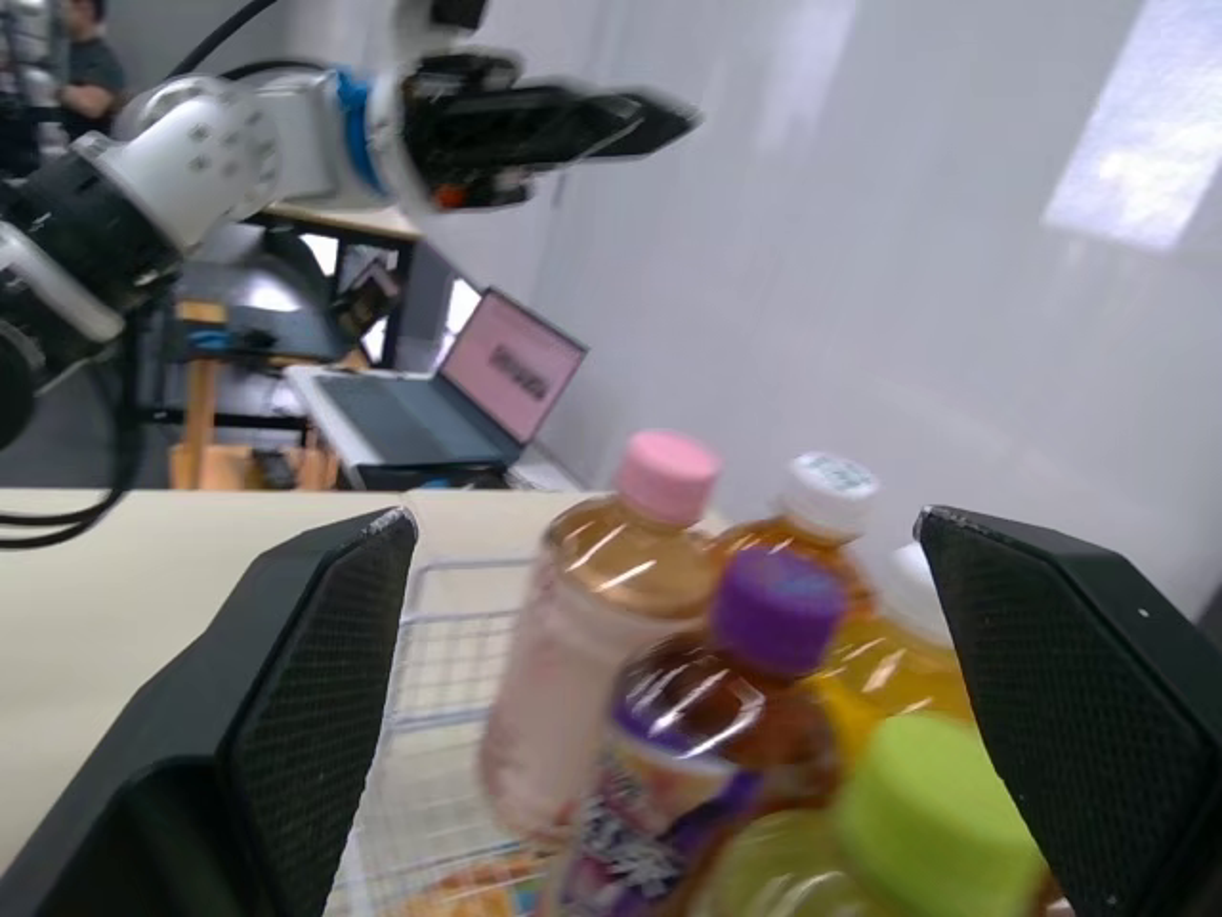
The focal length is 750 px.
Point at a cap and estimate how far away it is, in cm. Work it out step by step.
Location: (778, 606)
Endpoints: (720, 583), (830, 637)
Size in the image = sqrt((830 - 720)^2 + (637 - 583)^2) = 123 px
True size ≈ 3.0 cm
Depth = focal length * true size / size in the image = 750 * 3.0 / 123 = 18.3 cm
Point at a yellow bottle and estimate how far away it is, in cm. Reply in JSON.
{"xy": [829, 491], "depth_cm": 26.1}
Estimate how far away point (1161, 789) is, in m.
0.061
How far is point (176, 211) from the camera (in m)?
0.316
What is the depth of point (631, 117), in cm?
32.1
